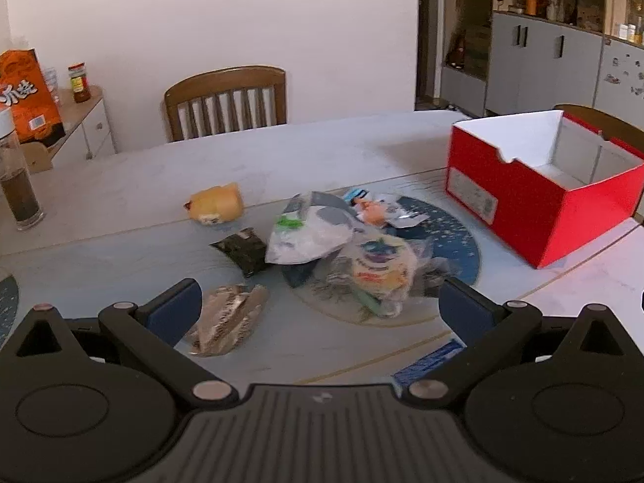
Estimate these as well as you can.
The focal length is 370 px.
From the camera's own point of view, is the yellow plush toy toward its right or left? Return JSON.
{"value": "left"}
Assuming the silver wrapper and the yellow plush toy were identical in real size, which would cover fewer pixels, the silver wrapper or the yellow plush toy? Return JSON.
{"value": "the yellow plush toy"}
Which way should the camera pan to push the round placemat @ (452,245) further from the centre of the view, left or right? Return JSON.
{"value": "left"}
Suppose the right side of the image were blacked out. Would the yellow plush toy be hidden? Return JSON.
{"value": "no"}
